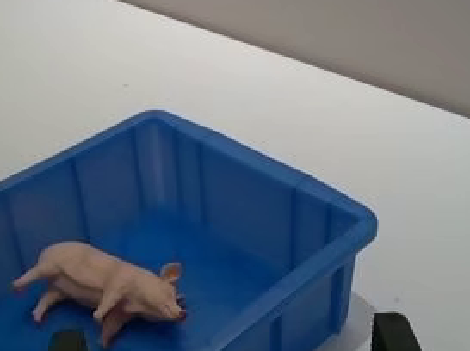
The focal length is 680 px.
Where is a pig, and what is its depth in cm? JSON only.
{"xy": [81, 274], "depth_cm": 37.4}
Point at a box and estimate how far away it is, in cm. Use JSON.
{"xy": [157, 191], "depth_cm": 46.1}
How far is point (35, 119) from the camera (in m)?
0.594
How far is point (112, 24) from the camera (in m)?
0.746
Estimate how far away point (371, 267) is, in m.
0.416
